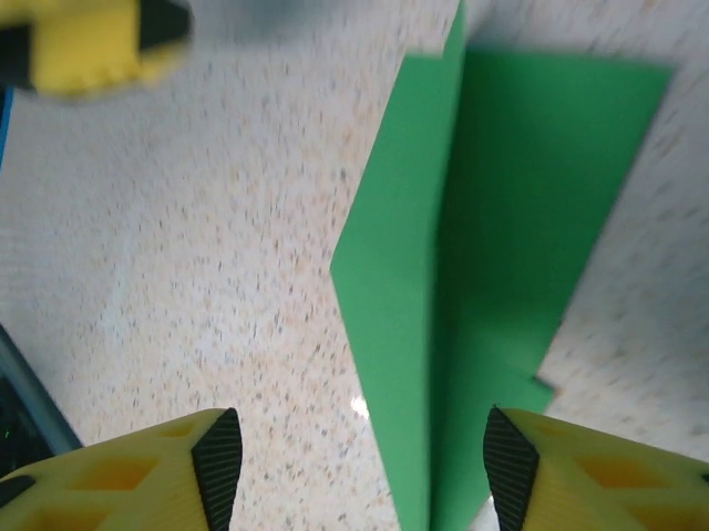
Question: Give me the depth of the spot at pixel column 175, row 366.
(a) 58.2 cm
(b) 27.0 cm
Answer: (b) 27.0 cm

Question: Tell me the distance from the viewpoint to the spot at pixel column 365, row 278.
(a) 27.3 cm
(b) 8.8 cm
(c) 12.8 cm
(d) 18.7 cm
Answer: (d) 18.7 cm

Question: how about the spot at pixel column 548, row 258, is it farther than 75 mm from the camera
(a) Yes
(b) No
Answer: (a) Yes

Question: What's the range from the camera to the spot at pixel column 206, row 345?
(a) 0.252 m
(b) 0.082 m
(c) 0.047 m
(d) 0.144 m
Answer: (a) 0.252 m

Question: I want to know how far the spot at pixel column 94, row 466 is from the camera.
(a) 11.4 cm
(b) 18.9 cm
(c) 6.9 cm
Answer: (c) 6.9 cm

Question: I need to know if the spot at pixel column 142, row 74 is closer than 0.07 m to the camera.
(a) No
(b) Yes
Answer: (a) No

